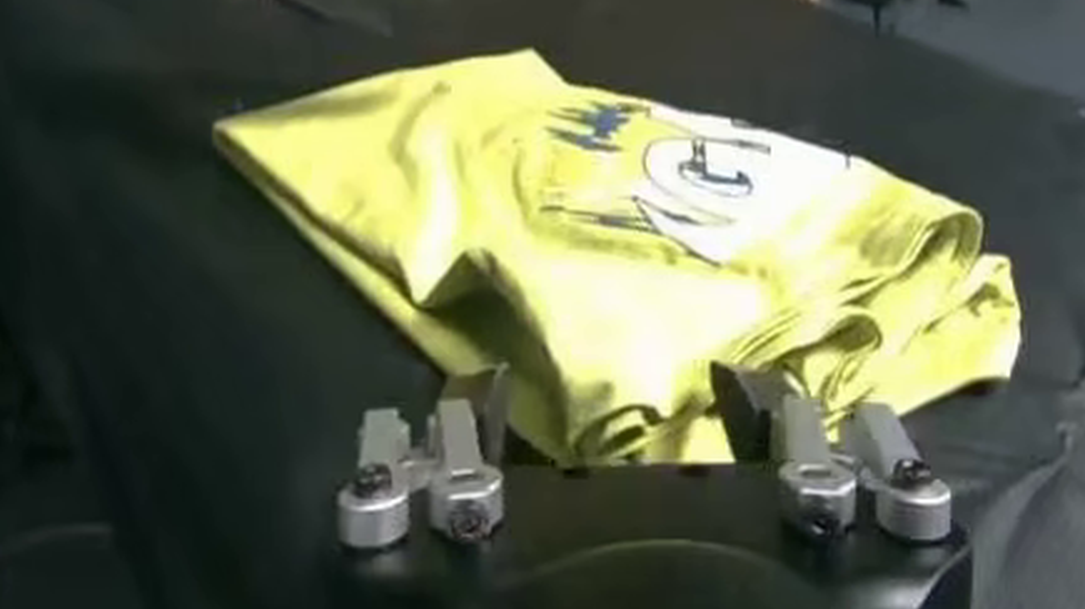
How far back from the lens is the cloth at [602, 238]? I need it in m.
Somewhere near 0.294m.
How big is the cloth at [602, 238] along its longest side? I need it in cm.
I'd say 30.1cm.
